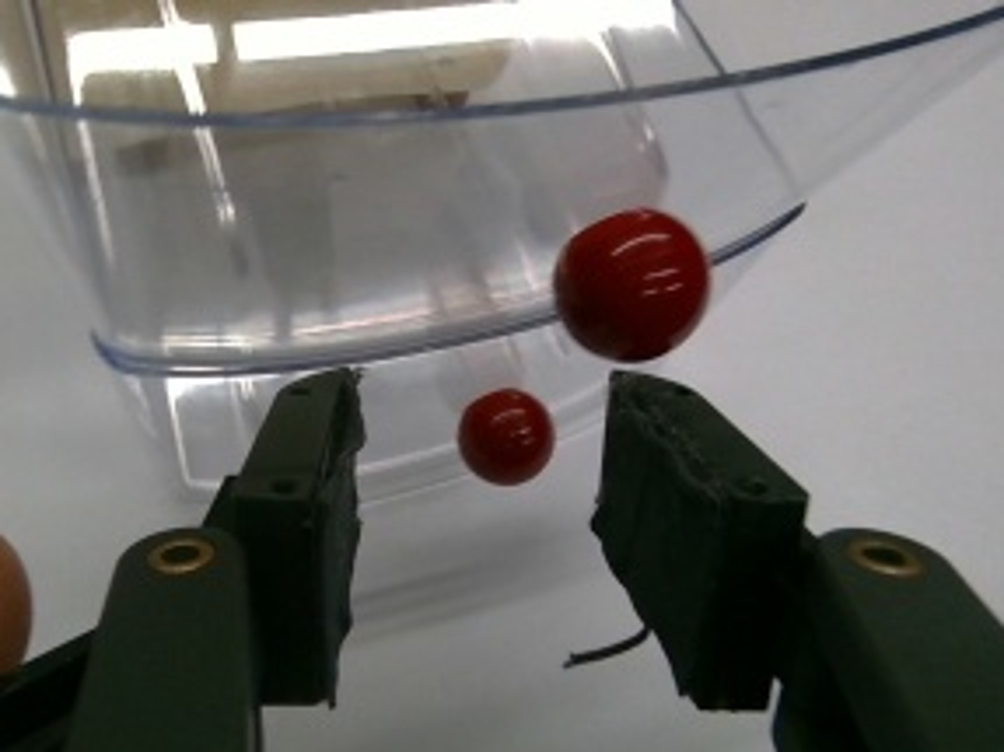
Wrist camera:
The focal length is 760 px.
Any idea how wide the smaller red ball is?
Answer: around 0.017 m
For this image, determine the depth of the smaller red ball.
Answer: around 0.135 m
